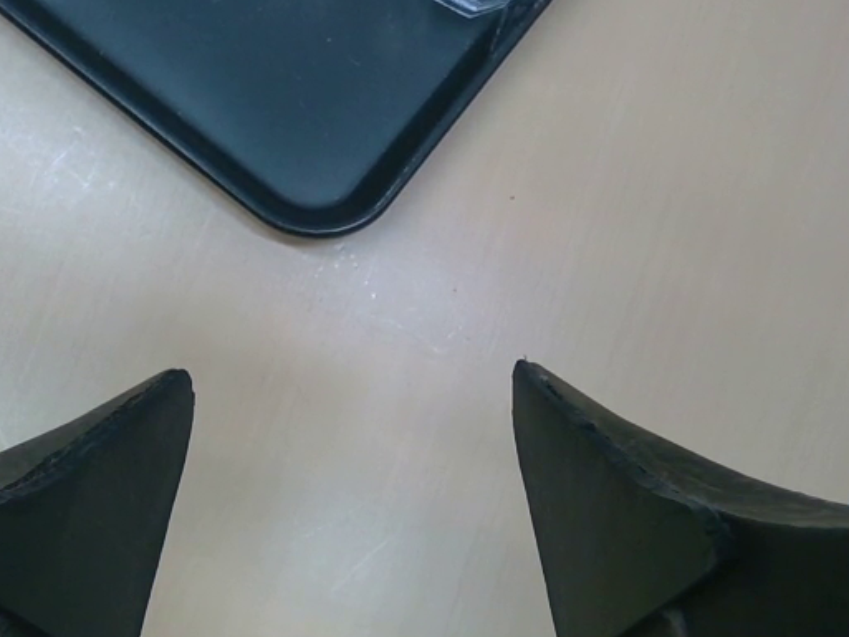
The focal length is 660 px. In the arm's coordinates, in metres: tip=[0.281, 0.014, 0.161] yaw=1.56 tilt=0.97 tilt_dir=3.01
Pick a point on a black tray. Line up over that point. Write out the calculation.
Black tray: at (268, 30)
Spot straight below the gripper: (310, 366)
Offset right in the picture ≈ -0.020 m
Offset up in the picture ≈ 0.147 m
Picture right, in the arm's axes = (cos(yaw), sin(yaw)) = (cos(1.56), sin(1.56)) = (0.011, 1.000)
Picture up, in the arm's axes = (-sin(yaw), cos(yaw)) = (-1.000, 0.011)
Move = offset right · picture right + offset up · picture up = -0.020 · (0.011, 1.000) + 0.147 · (-1.000, 0.011) = (-0.147, -0.018) m
New position = tip + move = (0.281, 0.014) + (-0.147, -0.018) = (0.134, -0.004) m
Length of the move = √((-0.147)² + (-0.018)²) = 0.148 m
Already lined up (within 0.02 m)? 0.148 ≥ 0.02, so no
